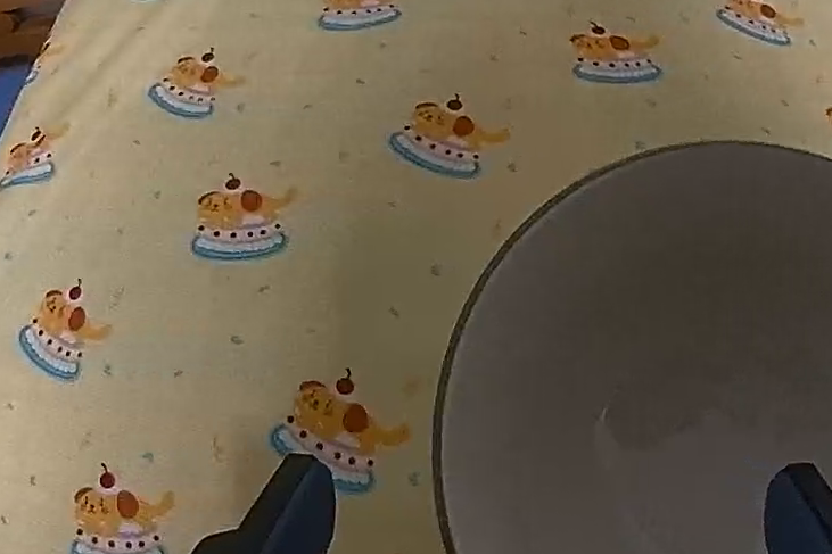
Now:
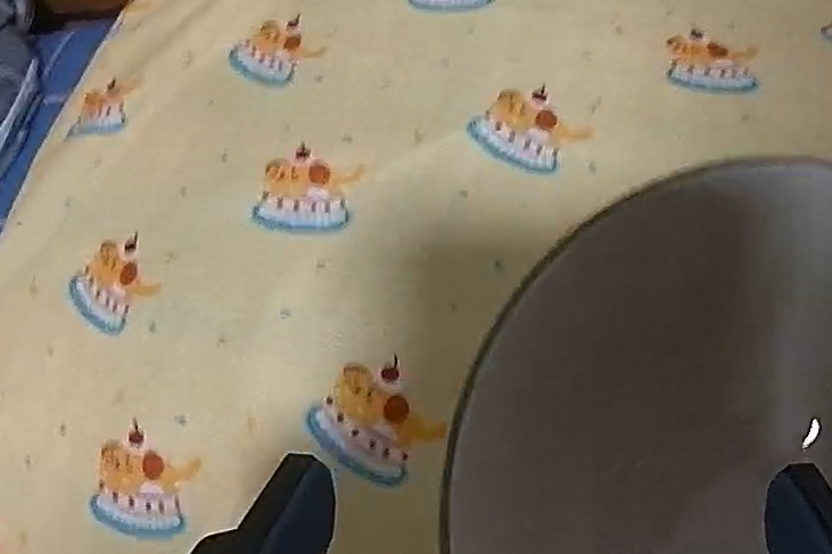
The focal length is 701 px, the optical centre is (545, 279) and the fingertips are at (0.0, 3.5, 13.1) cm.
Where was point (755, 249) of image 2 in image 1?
[690, 234]
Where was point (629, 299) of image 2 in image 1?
[568, 289]
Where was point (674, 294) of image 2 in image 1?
[607, 280]
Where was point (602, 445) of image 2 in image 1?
[560, 424]
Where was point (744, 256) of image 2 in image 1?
[681, 241]
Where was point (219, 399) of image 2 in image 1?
[183, 432]
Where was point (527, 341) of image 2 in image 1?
[488, 340]
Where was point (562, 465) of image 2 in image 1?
[528, 446]
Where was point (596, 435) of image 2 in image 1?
[554, 415]
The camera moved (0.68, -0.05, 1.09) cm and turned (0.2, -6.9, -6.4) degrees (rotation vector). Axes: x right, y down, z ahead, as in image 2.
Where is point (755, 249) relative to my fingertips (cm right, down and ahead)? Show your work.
In image 1: (690, 234)
Lens distortion: too large to triangulate
Estimated depth ≈ 13.3 cm
Right of the camera = (x − centre x) × depth ÷ focal length = (755 − 545) × 13.3 ÷ 701 = 4.0 cm
Down from the camera = (y − centre y) × depth ÷ focal length = (249 − 279) × 13.3 ÷ 701 = -0.6 cm
Offset = (right, down, depth) − fingertips = (4.0, -0.6, 13.3) − (0.0, 3.5, 13.1) = (4.0, -4.1, 0.2) cm
Between the fingers? no
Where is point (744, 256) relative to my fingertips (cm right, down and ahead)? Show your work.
In image 1: (681, 241)
Lens distortion: too large to triangulate
Estimated depth ≈ 13.3 cm
Right of the camera = (x − centre x) × depth ÷ focal length = (744 − 545) × 13.3 ÷ 701 = 3.8 cm
Down from the camera = (y − centre y) × depth ÷ focal length = (256 − 279) × 13.3 ÷ 701 = -0.4 cm
Offset = (right, down, depth) − fingertips = (3.8, -0.4, 13.3) − (0.0, 3.5, 13.1) = (3.8, -3.9, 0.2) cm
Between the fingers? no
